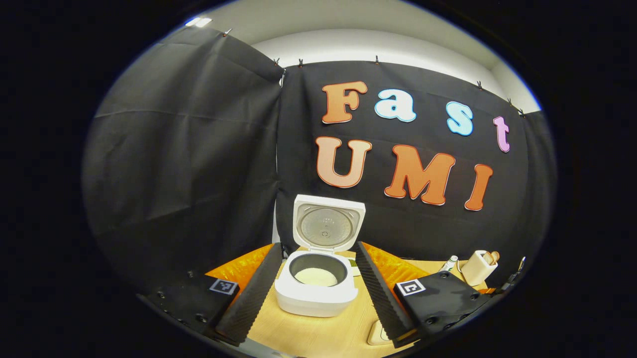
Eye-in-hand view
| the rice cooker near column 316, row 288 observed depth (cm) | 35.0 |
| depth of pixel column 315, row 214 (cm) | 52.1 |
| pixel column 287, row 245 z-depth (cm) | 117.9 |
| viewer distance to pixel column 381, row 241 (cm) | 83.1 |
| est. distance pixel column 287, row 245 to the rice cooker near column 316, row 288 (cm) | 89.8 |
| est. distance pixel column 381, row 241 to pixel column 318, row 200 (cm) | 59.8 |
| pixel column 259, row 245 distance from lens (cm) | 97.6 |
